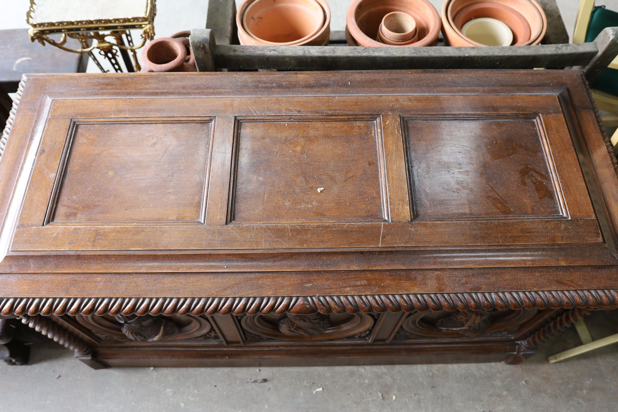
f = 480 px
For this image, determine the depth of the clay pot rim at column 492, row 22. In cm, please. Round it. ~154 centimetres
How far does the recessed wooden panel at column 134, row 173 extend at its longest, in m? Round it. ~0.37 metres
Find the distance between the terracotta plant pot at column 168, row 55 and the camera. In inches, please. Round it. ~57 inches
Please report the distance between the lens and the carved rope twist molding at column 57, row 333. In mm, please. ~1362 millimetres
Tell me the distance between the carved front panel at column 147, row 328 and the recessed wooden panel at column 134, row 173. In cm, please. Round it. ~45 centimetres
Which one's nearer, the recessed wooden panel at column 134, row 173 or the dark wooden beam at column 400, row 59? the recessed wooden panel
